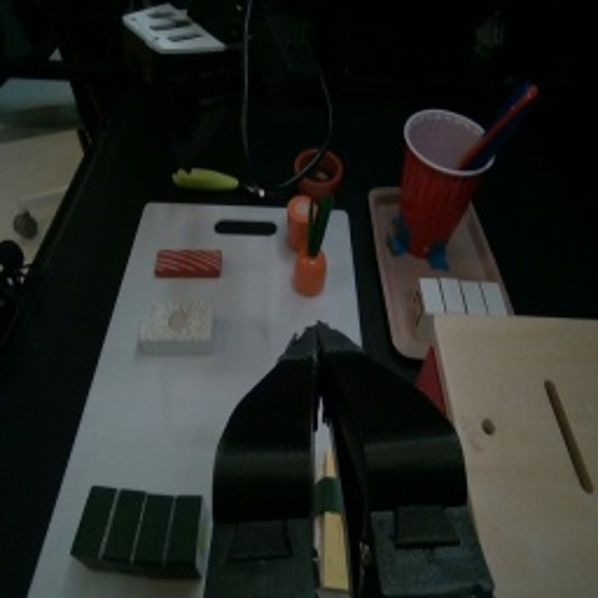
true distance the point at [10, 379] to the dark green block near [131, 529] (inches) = 8.0
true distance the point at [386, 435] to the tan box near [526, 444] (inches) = 8.3
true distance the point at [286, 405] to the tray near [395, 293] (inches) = 14.7
